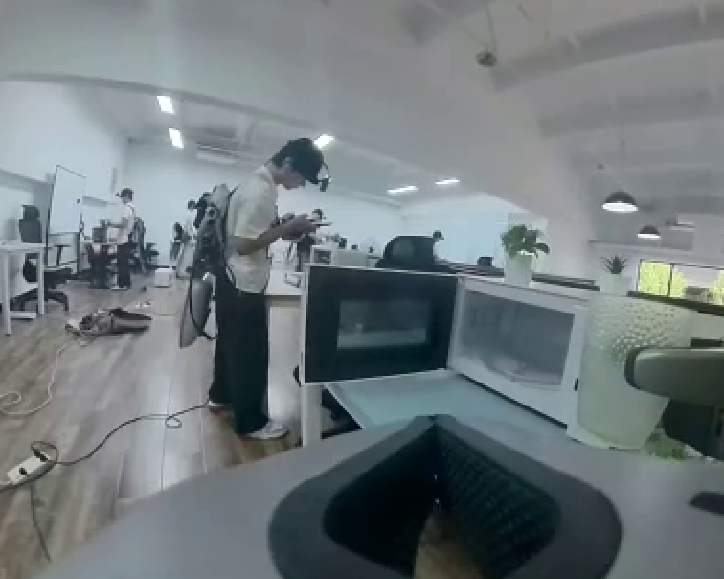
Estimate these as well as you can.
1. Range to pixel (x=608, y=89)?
2.33 m.
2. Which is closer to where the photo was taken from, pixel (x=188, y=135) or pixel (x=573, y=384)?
Pixel (x=573, y=384).
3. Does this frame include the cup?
Yep.
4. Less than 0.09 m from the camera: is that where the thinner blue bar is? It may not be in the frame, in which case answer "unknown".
unknown
